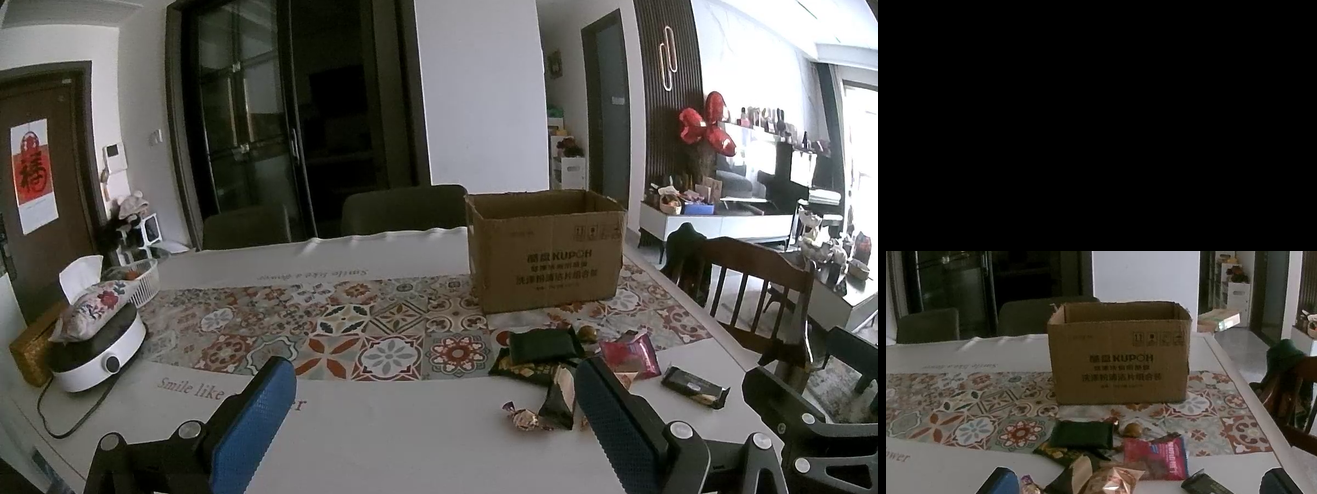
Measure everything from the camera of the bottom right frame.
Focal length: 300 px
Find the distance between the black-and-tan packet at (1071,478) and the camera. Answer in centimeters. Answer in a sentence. The range from the camera to the black-and-tan packet at (1071,478) is 33.1 centimeters.
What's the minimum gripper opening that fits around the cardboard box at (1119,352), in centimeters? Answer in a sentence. For the cardboard box at (1119,352), the width is 22.8 centimeters.
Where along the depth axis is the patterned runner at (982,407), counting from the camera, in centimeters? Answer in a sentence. Measured from the camera, the patterned runner at (982,407) is 50.6 centimeters away.
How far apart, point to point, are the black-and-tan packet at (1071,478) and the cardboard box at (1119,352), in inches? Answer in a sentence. The distance of the black-and-tan packet at (1071,478) from the cardboard box at (1119,352) is about 8.6 inches.
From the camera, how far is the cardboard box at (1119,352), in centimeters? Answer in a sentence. The range from the camera to the cardboard box at (1119,352) is 47.0 centimeters.
